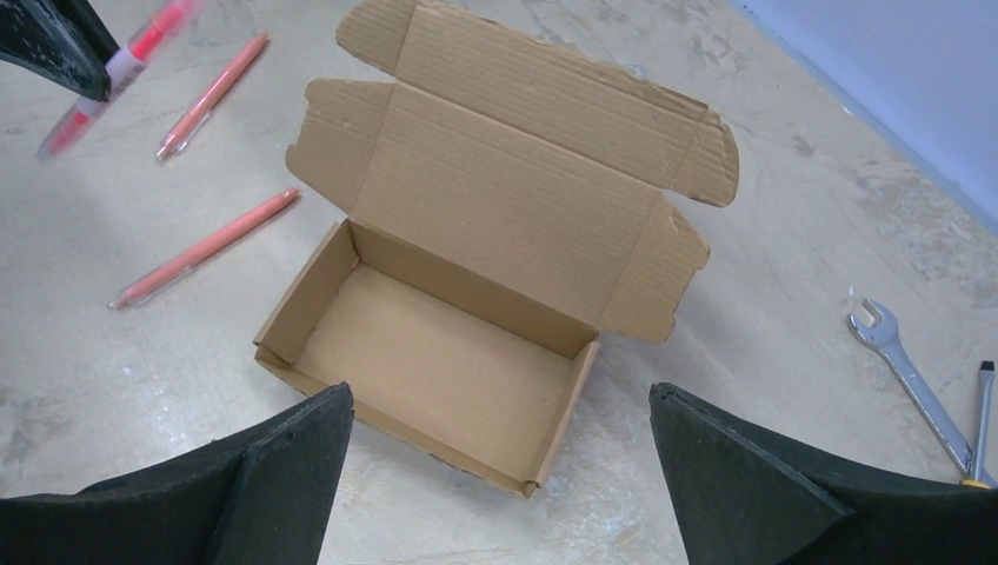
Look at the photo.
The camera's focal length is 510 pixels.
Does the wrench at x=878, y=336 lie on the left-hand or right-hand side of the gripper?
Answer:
Right.
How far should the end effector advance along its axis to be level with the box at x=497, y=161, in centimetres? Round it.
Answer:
19 cm.
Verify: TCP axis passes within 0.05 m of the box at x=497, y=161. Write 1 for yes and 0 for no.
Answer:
1
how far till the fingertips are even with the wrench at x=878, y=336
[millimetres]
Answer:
163 mm.
